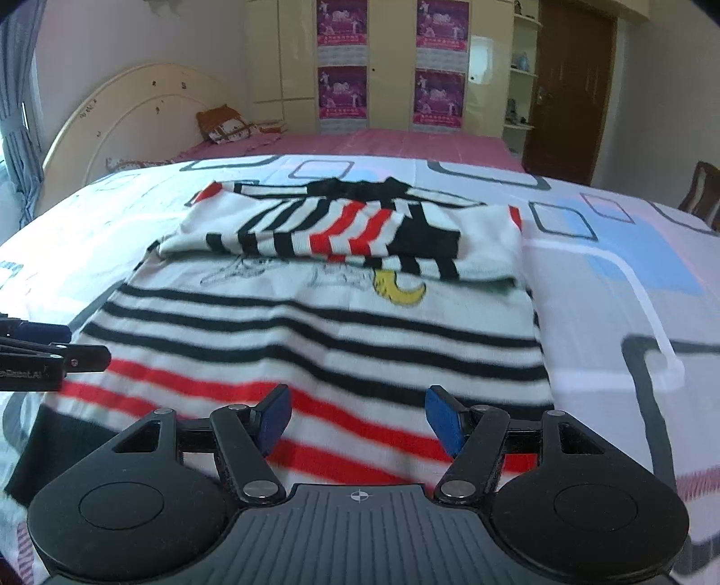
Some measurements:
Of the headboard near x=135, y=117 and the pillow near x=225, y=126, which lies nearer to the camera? I'd say the headboard.
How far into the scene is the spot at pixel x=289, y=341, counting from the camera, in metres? Roughly 0.24 metres.
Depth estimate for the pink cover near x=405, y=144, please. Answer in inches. 62 inches, roughly.
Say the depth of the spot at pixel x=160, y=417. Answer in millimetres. Close to 77 millimetres.
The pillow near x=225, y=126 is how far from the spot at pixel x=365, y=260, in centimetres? Looks like 198 centimetres.
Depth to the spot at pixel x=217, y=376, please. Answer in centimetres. The depth is 23 centimetres.
